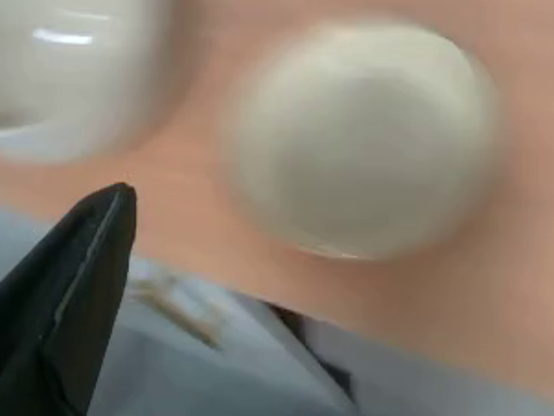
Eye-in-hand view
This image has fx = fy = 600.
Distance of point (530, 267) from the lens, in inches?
10.7 inches.

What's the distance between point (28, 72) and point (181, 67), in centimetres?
13.5 centimetres.

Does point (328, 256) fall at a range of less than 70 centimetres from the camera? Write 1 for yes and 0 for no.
1

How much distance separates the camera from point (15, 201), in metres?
0.410 metres.

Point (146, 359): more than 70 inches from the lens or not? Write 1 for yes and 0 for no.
0

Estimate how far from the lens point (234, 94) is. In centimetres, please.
38.6 centimetres.

